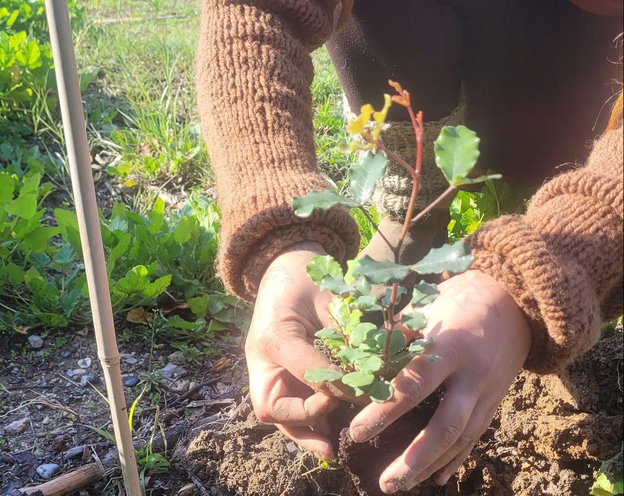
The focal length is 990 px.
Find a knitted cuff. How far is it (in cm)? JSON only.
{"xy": [539, 290], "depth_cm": 68.9}
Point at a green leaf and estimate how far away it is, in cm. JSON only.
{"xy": [320, 202], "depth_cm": 63.2}
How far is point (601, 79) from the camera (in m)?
0.996
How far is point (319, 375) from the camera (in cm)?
68.0
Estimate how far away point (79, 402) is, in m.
0.980
